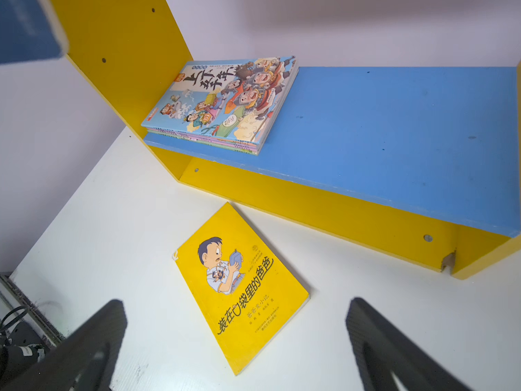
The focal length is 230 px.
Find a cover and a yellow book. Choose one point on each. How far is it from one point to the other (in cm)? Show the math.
Cover: pixel (222, 100), depth ≈ 37.6 cm
Yellow book: pixel (247, 294), depth ≈ 36.4 cm
Offset across the image ≈ 28.9 cm
Depth offset = 37.6 - 36.4 = 1.2 cm
Straight-line distance = sqrt(offset across the image^2 + depth offset^2) = sqrt(28.9^2 + 1.2^2) = 28.9 cm
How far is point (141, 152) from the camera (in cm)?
65.4
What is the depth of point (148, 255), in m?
0.47
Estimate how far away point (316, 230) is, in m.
0.39
